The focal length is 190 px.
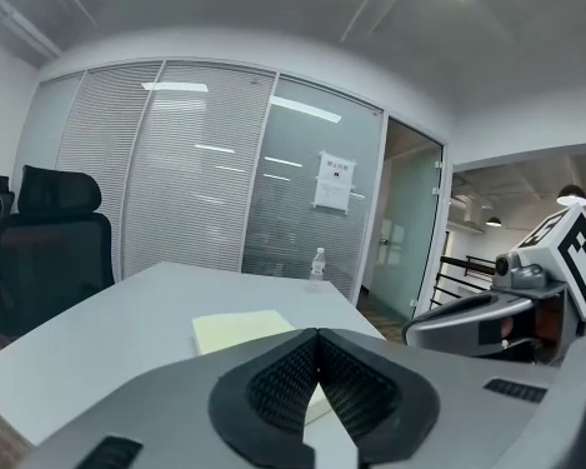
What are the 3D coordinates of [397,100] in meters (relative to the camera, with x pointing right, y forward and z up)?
(1.110, 1.627, 1.496)

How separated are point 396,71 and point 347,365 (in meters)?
2.75

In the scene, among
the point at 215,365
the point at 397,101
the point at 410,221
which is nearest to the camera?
the point at 215,365

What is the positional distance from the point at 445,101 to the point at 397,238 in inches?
78.78

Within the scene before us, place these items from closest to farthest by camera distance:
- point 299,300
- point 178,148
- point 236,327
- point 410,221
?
point 236,327, point 299,300, point 178,148, point 410,221

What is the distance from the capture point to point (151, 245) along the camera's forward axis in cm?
140.8

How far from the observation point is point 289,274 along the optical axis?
161.1cm

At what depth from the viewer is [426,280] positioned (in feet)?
5.80

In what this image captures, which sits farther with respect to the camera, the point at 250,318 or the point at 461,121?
the point at 461,121

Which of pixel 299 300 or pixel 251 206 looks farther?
pixel 251 206

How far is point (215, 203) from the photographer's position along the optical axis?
1463 millimetres

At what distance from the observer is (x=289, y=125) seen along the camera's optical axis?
150.1cm

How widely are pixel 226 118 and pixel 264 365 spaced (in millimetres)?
1781

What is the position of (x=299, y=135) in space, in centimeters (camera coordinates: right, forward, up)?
(3.9, 151.8, 84.9)

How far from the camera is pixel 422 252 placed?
1868mm

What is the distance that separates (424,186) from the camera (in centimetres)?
194.1

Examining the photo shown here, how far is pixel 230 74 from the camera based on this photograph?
138.4 centimetres

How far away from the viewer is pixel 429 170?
1.89 metres

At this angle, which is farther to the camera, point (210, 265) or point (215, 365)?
point (210, 265)

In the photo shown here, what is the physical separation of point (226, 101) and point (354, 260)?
5.936 feet

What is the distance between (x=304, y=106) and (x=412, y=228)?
1.82m

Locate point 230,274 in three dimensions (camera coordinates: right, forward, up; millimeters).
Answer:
(-336, 988, -212)

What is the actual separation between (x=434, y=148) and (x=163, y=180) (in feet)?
9.48
